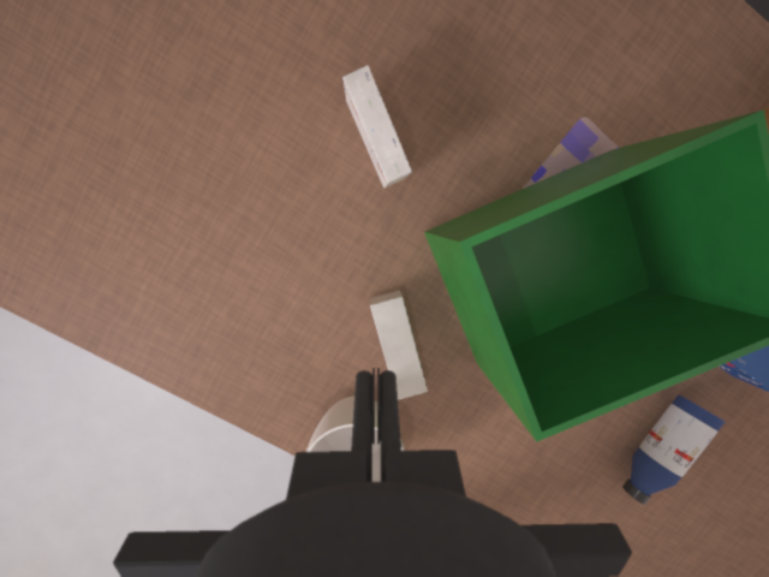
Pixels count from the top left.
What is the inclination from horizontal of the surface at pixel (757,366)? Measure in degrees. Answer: 0
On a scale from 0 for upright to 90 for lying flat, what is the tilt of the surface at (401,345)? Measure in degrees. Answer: 90
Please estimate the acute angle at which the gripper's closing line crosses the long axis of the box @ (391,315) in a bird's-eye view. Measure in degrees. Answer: 75
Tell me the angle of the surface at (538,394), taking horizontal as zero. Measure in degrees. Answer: 90
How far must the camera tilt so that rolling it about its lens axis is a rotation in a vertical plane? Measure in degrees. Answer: 78
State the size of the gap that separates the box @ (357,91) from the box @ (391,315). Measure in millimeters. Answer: 121
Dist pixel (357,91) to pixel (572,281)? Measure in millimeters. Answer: 327
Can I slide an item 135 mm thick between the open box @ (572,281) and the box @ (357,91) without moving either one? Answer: No
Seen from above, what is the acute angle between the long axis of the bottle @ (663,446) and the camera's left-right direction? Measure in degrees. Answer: 60
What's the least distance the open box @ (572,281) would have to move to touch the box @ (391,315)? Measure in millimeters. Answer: 54
